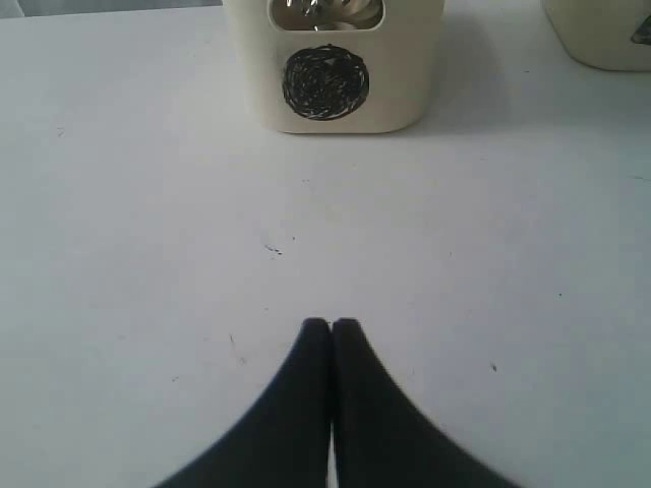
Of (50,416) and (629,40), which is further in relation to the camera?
(629,40)

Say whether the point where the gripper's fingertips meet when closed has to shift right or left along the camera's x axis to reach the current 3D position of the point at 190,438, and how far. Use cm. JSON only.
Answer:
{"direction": "left", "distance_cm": 6.5}

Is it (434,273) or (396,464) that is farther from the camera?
(434,273)

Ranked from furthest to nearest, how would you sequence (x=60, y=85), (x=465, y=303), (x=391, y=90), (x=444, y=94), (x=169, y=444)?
1. (x=60, y=85)
2. (x=444, y=94)
3. (x=391, y=90)
4. (x=465, y=303)
5. (x=169, y=444)

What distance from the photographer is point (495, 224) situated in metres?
0.34

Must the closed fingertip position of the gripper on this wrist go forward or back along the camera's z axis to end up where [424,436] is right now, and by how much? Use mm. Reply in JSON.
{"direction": "back", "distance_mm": 48}

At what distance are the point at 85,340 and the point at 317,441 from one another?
0.26m

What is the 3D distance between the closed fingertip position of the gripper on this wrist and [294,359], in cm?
2.6

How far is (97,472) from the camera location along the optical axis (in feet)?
0.76

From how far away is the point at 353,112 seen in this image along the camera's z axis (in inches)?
15.82

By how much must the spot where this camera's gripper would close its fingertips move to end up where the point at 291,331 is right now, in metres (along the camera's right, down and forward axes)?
(-0.020, 0.031, 0.163)

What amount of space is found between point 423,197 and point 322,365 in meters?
0.28

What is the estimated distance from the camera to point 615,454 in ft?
0.74

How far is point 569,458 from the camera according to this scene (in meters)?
0.23

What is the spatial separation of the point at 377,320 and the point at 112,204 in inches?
8.70

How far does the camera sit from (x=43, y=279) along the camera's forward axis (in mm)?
323

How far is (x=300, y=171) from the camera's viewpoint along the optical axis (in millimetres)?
395

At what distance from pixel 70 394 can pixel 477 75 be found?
1.405ft

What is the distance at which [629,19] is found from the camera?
436 millimetres

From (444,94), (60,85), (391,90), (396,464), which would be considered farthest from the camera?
(60,85)

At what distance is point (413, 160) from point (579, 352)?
0.617 feet

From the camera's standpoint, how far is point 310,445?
0.07 meters

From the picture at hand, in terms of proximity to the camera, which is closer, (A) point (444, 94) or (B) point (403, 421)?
(B) point (403, 421)

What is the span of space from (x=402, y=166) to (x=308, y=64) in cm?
10.5

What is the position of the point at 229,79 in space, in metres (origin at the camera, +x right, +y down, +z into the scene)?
(-0.096, -0.144, 0.511)

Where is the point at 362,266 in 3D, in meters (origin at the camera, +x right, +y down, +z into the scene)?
(0.025, 0.029, 0.317)

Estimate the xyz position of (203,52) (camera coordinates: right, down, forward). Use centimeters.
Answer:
(-13.3, -18.8, 55.9)
